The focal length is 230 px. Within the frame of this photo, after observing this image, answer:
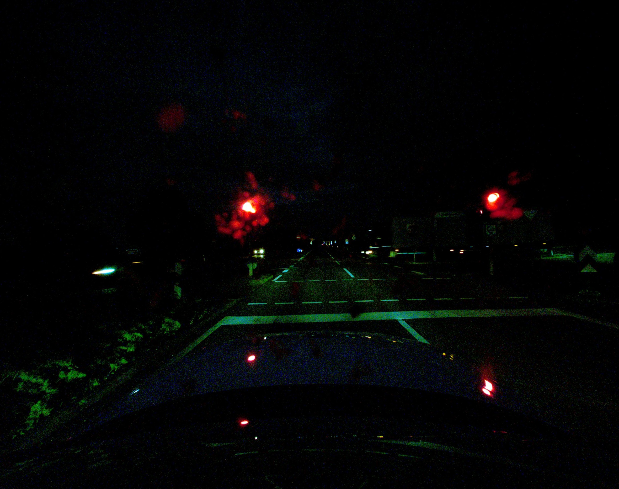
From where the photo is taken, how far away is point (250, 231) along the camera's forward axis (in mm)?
10901

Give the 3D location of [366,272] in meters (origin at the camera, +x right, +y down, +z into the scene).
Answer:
(2.81, 1.54, 12.35)

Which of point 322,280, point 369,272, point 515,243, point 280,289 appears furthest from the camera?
point 515,243

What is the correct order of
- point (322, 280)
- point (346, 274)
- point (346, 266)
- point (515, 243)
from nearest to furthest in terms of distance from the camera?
point (322, 280)
point (346, 274)
point (346, 266)
point (515, 243)

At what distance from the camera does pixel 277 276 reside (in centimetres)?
1124

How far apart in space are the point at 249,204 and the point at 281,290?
4.68 metres

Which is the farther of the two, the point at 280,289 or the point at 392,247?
the point at 392,247

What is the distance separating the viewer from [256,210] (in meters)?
10.8

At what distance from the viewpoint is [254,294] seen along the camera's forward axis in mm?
7292

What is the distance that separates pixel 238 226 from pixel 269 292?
455 cm

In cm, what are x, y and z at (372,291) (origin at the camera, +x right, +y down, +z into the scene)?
(188, 151, 739)

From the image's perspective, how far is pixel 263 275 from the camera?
35.0ft

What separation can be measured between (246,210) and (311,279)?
4242 millimetres

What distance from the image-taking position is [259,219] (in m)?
11.0

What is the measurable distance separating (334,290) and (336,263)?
34.8 feet

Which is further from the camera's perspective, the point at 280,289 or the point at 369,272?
the point at 369,272

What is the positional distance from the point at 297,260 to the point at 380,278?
43.9ft

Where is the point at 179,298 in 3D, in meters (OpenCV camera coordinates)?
(-2.63, 1.06, 4.54)

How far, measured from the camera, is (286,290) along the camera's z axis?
307 inches

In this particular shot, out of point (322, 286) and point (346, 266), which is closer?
point (322, 286)

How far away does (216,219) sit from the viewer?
116 feet

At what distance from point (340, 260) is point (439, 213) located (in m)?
9.01

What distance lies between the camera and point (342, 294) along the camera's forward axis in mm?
7003
